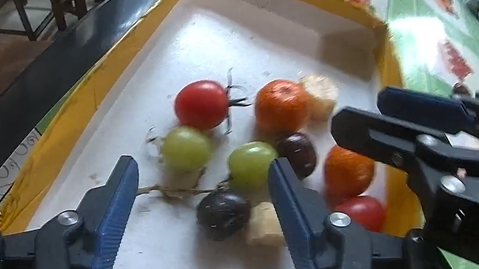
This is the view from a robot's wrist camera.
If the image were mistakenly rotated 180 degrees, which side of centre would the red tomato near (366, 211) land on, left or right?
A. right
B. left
B
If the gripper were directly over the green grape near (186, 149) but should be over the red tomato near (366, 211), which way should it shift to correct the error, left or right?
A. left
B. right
B
